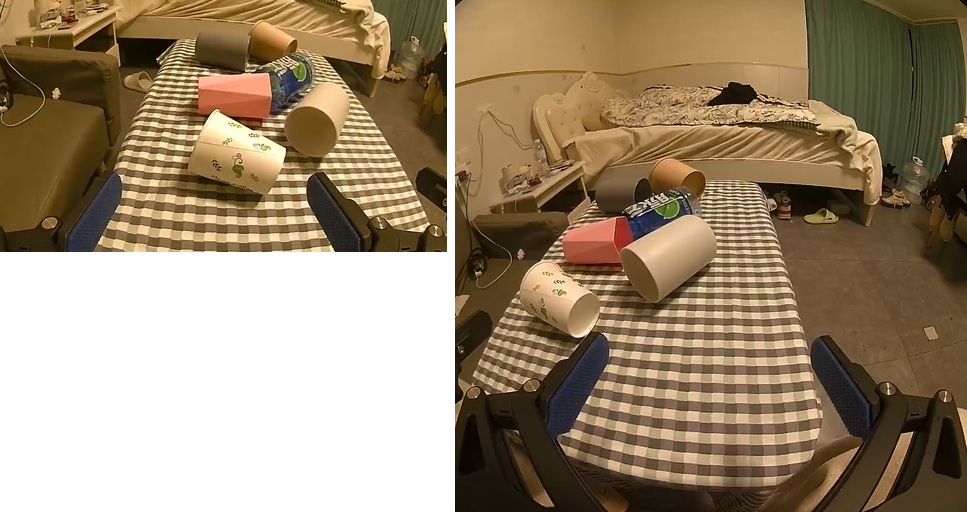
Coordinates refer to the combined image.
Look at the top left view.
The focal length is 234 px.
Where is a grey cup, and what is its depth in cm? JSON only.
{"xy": [222, 49], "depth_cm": 42.2}
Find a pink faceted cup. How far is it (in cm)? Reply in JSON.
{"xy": [233, 95], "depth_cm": 29.9}
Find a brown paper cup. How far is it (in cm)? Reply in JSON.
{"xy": [272, 42], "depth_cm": 44.8}
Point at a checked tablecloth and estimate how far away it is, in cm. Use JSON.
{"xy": [207, 247], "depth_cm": 17.7}
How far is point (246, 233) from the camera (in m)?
0.191
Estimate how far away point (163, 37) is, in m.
1.315
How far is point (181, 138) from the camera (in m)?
0.288
